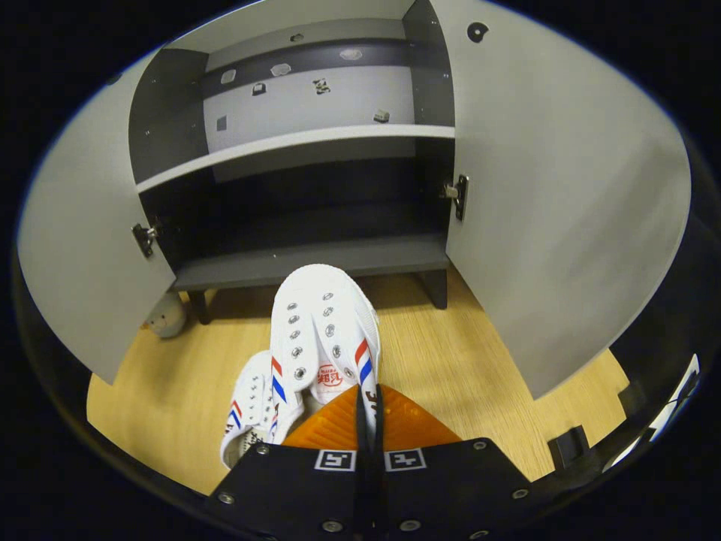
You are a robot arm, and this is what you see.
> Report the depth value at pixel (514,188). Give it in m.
roughly 0.164 m
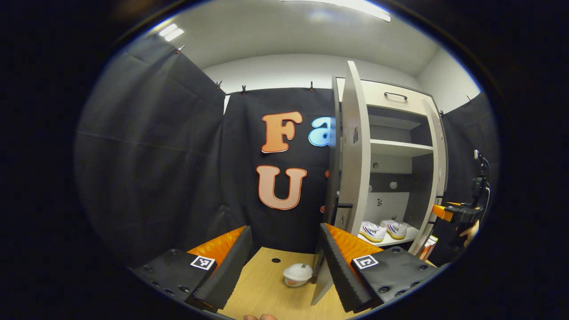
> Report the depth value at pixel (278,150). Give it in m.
roughly 1.063 m
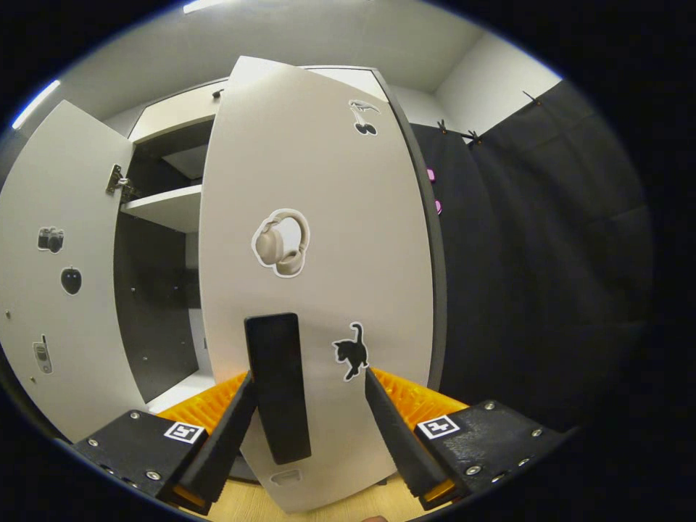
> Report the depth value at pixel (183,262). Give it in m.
roughly 0.471 m
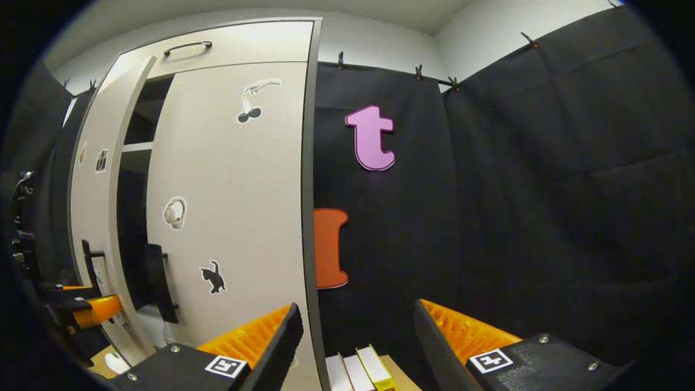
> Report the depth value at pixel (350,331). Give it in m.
roughly 0.751 m
